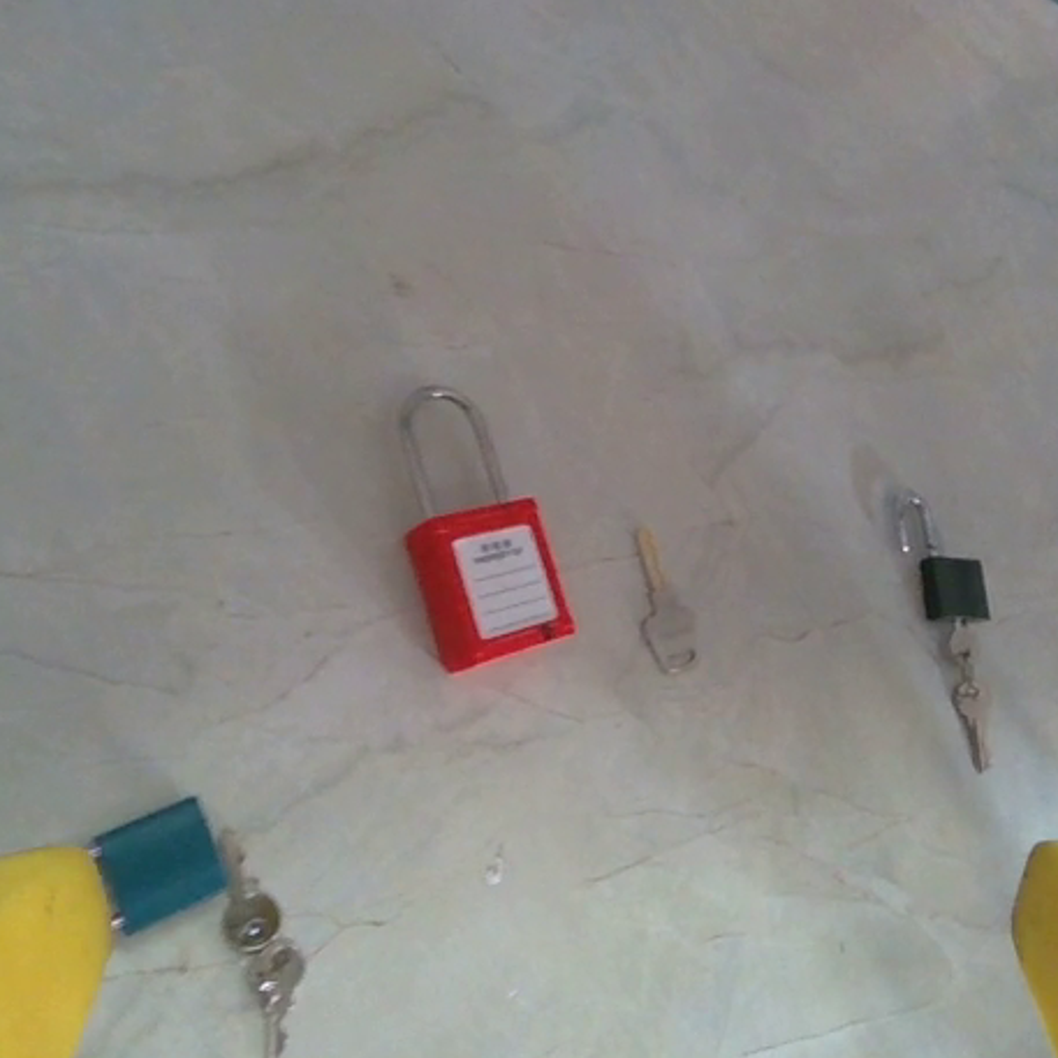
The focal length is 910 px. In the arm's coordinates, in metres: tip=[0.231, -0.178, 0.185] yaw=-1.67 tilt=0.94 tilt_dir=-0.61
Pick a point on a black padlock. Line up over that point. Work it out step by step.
Black padlock: pixel (952, 589)
Where the gripper would land: (195, 878)
Error right in the image ≈ 0.307 m
Error up in the image ≈ 0.117 m
Image right, in the arm's axes = (cos(yaw), sin(yaw)) = (cos(-1.67), sin(-1.67)) = (-0.099, -0.995)
Image up, in the arm's axes = (-sin(yaw), cos(yaw)) = (0.995, -0.099)
Move = error right * image right + error up * image up = 0.307 * (-0.099, -0.995) + 0.117 * (0.995, -0.099) = (0.086, -0.317) m
Goal = tip + move = (0.231, -0.178) + (0.086, -0.317) = (0.317, -0.495) m
Distance to move = sqrt(0.086^2 + (-0.317)^2) = 0.328 m
Lined up before the move (within 0.02 m)? 0.328 >= 0.02, so no
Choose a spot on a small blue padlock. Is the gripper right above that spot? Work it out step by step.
Small blue padlock: pixel (151, 860)
Where the gripper would land: (195, 878)
Error right in the image ≈ -0.011 m
Error up in the image ≈ 0.005 m
Image right, in the arm's axes = (cos(yaw), sin(yaw)) = (cos(-1.67), sin(-1.67)) = (-0.099, -0.995)
Image up, in the arm's axes = (-sin(yaw), cos(yaw)) = (0.995, -0.099)
Move = error right * image right + error up * image up = -0.011 * (-0.099, -0.995) + 0.005 * (0.995, -0.099) = (0.006, 0.010) m
Goal = tip + move = (0.231, -0.178) + (0.006, 0.010) = (0.237, -0.168) m
Distance to move = sqrt(0.006^2 + 0.010^2) = 0.012 m
Lined up (within 0.02 m)? 0.012 < 0.02, so yes
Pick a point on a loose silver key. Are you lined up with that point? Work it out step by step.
Loose silver key: pixel (665, 623)
Where the gripper would land: (195, 878)
Error right in the image ≈ 0.152 m
Error up in the image ≈ 0.085 m
Image right, in the arm's axes = (cos(yaw), sin(yaw)) = (cos(-1.67), sin(-1.67)) = (-0.099, -0.995)
Image up, in the arm's axes = (-sin(yaw), cos(yaw)) = (0.995, -0.099)
Move = error right * image right + error up * image up = 0.152 * (-0.099, -0.995) + 0.085 * (0.995, -0.099) = (0.070, -0.160) m
Goal = tip + move = (0.231, -0.178) + (0.070, -0.160) = (0.301, -0.338) m
Distance to move = sqrt(0.070^2 + (-0.160)^2) = 0.175 m
Lined up (within 0.02 m)? 0.175 >= 0.02, so no
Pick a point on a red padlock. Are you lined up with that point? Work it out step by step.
Red padlock: pixel (487, 584)
Where the gripper would land: (195, 878)
Error right in the image ≈ 0.070 m
Error up in the image ≈ 0.081 m
Image right, in the arm's axes = (cos(yaw), sin(yaw)) = (cos(-1.67), sin(-1.67)) = (-0.099, -0.995)
Image up, in the arm's axes = (-sin(yaw), cos(yaw)) = (0.995, -0.099)
Move = error right * image right + error up * image up = 0.070 * (-0.099, -0.995) + 0.081 * (0.995, -0.099) = (0.074, -0.078) m
Goal = tip + move = (0.231, -0.178) + (0.074, -0.078) = (0.305, -0.256) m
Distance to move = sqrt(0.074^2 + (-0.078)^2) = 0.108 m
Lined up (within 0.02 m)? 0.108 >= 0.02, so no
